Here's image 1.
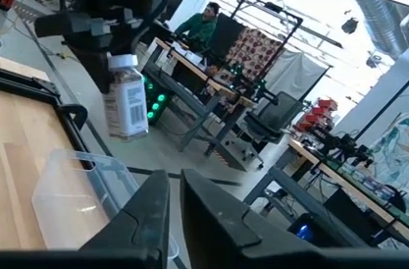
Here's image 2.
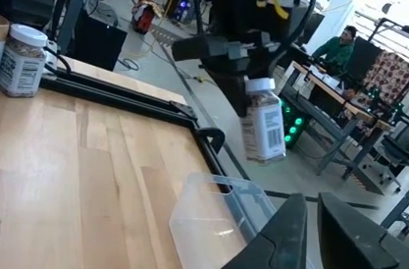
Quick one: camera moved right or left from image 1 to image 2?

left

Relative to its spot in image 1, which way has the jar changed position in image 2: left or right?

right

